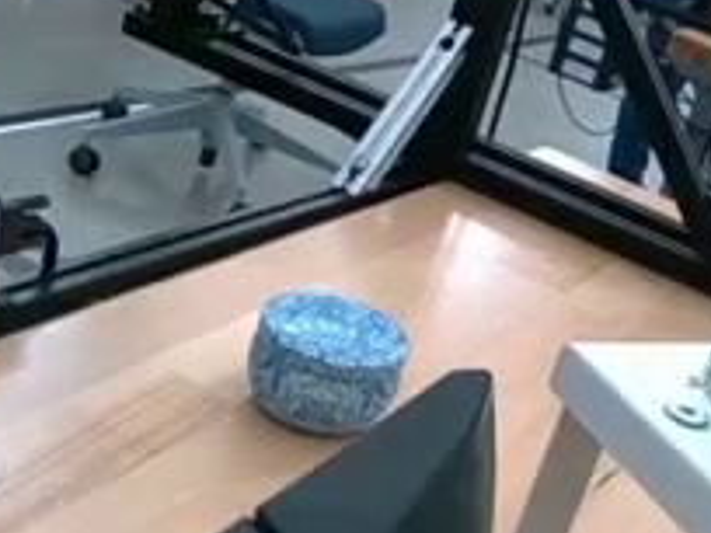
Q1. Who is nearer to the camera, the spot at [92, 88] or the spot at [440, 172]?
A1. The spot at [440, 172]

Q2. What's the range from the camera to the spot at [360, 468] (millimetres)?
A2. Roughly 86 mm

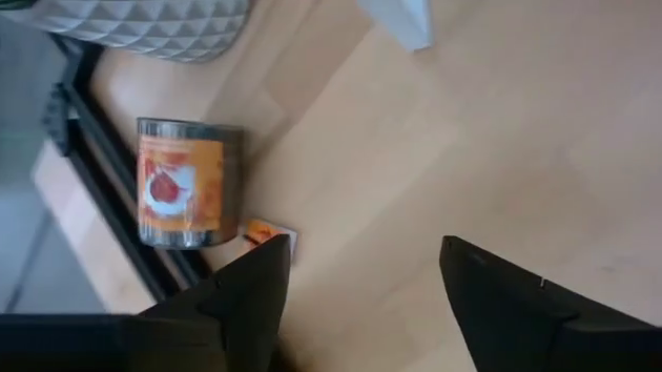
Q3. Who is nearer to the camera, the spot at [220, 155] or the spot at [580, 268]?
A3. The spot at [580, 268]

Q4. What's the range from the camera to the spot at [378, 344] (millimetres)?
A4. Roughly 252 mm

